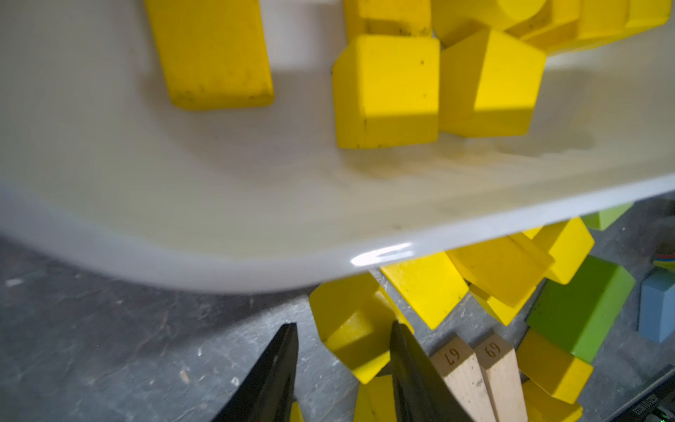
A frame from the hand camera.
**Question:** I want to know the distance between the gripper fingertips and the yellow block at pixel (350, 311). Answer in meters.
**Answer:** approximately 0.018 m

